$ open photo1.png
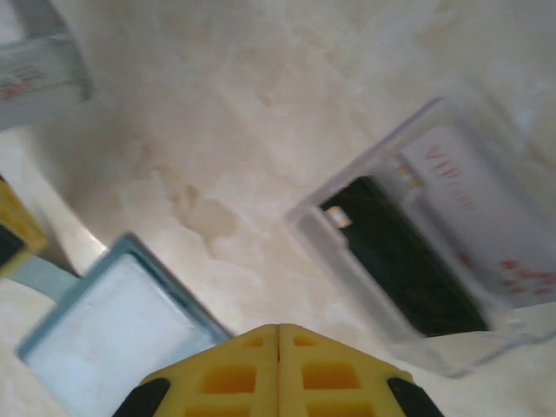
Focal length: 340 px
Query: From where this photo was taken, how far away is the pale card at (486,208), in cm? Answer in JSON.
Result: {"estimate_cm": 14.3}
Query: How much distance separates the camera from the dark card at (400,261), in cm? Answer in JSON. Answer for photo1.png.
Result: {"estimate_cm": 15.6}
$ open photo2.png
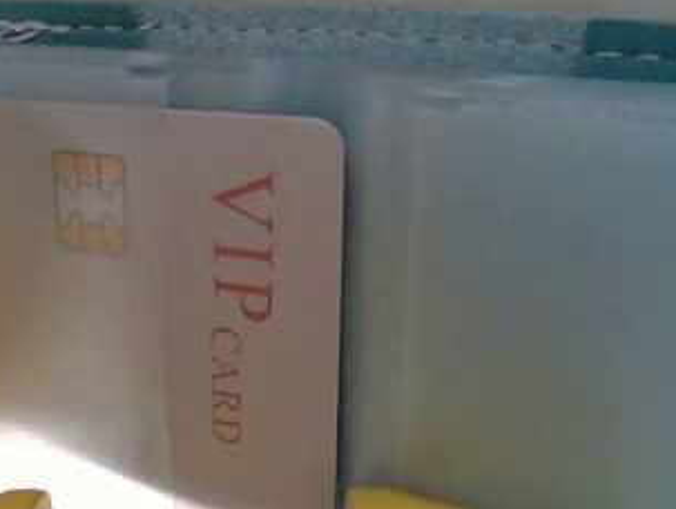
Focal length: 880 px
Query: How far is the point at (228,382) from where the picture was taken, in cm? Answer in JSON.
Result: {"estimate_cm": 9.6}
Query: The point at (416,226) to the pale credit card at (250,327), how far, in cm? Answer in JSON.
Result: {"estimate_cm": 2.0}
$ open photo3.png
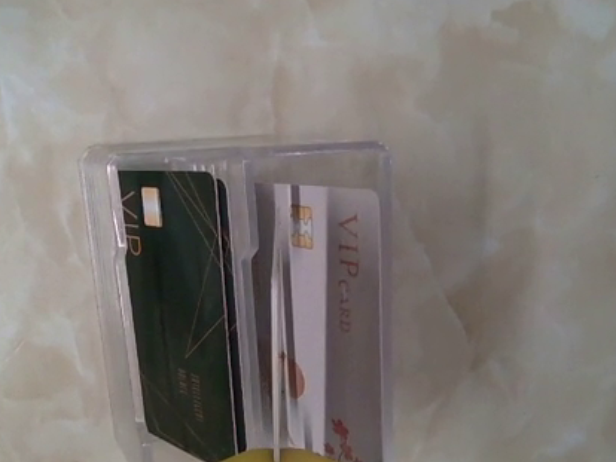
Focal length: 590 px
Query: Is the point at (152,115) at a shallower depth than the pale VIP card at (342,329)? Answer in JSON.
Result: {"estimate": false}
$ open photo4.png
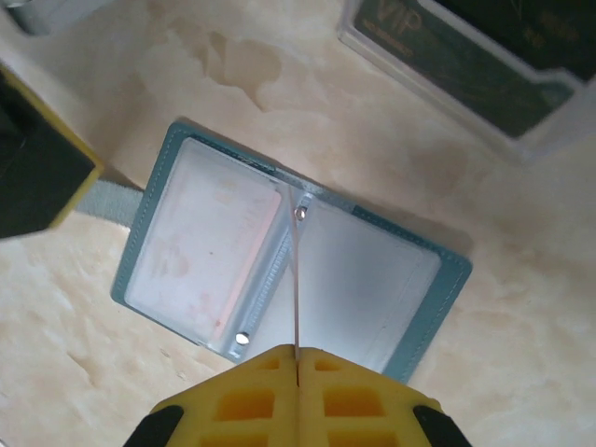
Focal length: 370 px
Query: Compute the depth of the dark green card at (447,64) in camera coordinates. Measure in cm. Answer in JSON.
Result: {"estimate_cm": 14.9}
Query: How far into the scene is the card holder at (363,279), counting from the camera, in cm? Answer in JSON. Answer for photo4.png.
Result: {"estimate_cm": 18.1}
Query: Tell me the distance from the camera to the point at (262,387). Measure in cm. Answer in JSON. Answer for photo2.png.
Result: {"estimate_cm": 9.5}
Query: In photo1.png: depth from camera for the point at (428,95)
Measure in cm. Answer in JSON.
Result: {"estimate_cm": 19.1}
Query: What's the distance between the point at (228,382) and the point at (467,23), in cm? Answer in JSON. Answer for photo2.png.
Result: {"estimate_cm": 4.4}
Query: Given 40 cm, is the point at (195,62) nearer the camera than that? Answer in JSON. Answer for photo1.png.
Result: {"estimate": true}
